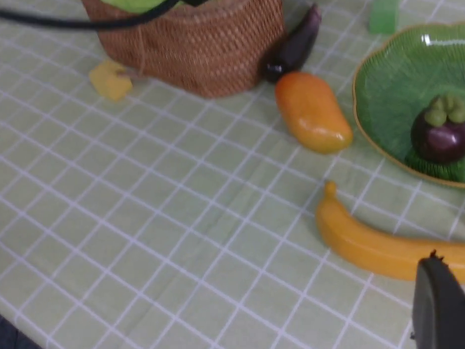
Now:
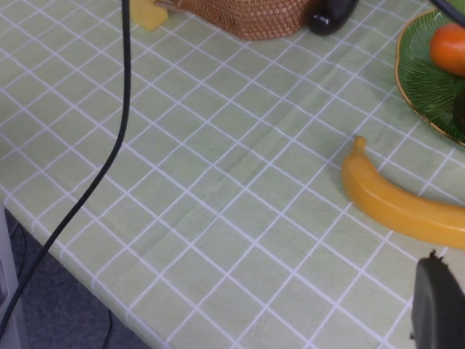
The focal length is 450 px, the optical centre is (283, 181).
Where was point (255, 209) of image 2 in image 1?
[236, 269]
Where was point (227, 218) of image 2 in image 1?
[209, 283]
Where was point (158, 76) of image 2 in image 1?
[128, 146]
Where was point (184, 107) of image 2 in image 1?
[156, 174]
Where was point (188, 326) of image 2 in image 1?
out of view
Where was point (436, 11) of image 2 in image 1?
[386, 48]
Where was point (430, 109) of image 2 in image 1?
[393, 145]
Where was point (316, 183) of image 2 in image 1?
[294, 234]
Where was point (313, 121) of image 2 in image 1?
[284, 171]
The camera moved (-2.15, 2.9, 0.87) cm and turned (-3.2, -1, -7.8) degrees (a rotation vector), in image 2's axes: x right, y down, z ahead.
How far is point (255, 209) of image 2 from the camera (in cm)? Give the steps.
Match in image 1: (236, 269)
Lens distortion: small
Corrected for the turn = (236, 269) rotated by (3.2, 1, 7.8) degrees = (235, 237)
Disparity in y = 237 - 209 = 28 px
Pixels from centre = 237 - 181 = 56 px
Depth = (focal length × move down - pixels from centre × move ahead) / disparity = (450 × 2.9 - 56 × 0.87) / 28 = (1305 - 48.72) / 28 = 1256.28 / 28 = 44.9 cm
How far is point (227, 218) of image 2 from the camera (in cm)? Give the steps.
Match in image 1: (209, 283)
Lens distortion: small
Corrected for the turn = (209, 283) rotated by (3.2, 1, 7.8) degrees = (206, 246)
Disparity in y = 246 - 218 = 28 px
Pixels from centre = 246 - 181 = 65 px
Depth = (focal length × move down - pixels from centre × move ahead) / disparity = (450 × 2.9 - 65 × 0.87) / 28 = (1305 - 56.55) / 28 = 1248.45 / 28 = 44.6 cm
